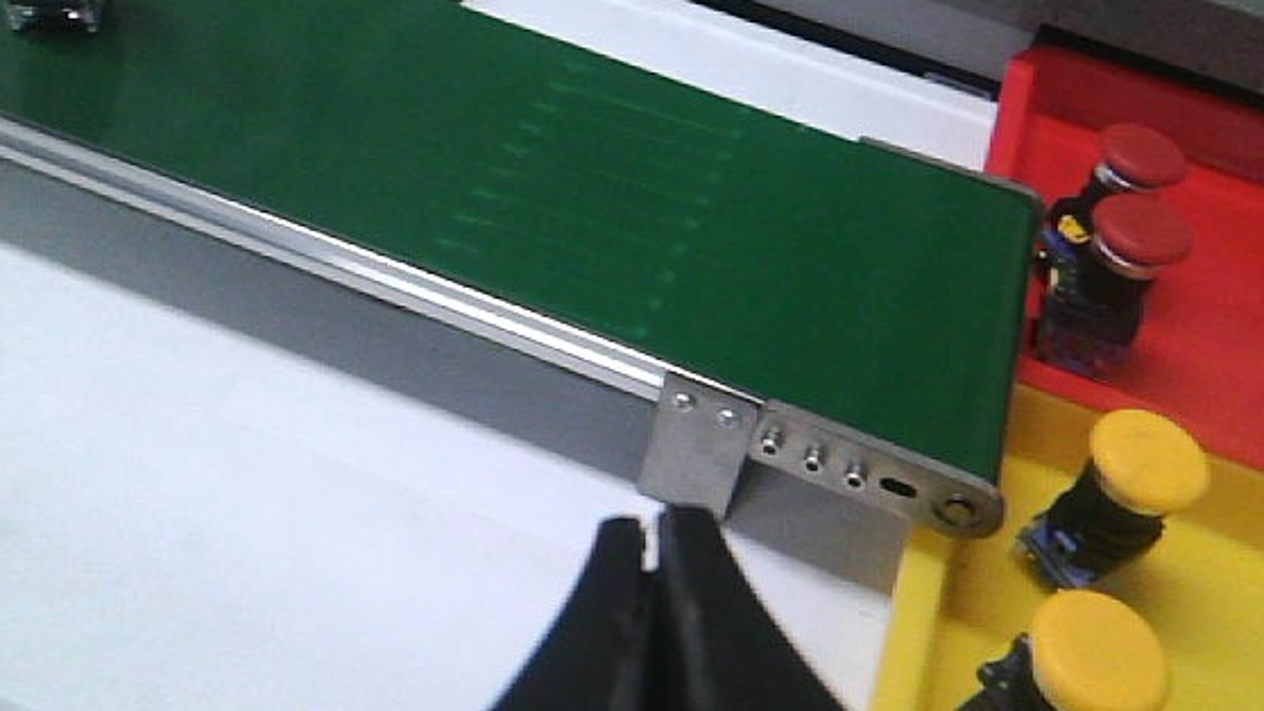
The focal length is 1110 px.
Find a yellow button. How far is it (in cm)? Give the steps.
Location: (1099, 666)
Endpoints: (1034, 658), (1163, 658)
Size in the image = 1163 − 1034 = 129 px
Physical size ≈ 3.4 cm
Distance = focal length × physical size ÷ size in the image = 1110 × 3.4 ÷ 129 = 29.3 cm
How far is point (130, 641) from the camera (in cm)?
34.5
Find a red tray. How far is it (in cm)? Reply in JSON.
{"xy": [1260, 345], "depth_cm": 50.7}
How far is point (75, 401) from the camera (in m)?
0.40
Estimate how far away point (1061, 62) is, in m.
0.59
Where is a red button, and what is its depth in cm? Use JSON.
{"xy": [1140, 152], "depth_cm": 46.5}
